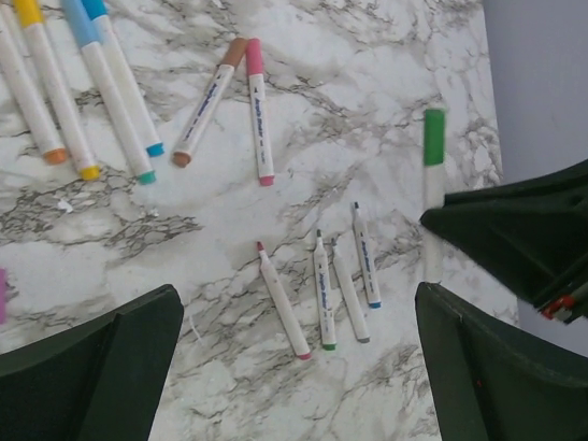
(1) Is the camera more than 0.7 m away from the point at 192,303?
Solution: no
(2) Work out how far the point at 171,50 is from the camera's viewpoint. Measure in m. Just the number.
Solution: 0.32
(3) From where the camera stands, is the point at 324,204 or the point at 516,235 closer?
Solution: point at 516,235
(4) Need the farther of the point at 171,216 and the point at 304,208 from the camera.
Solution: point at 304,208
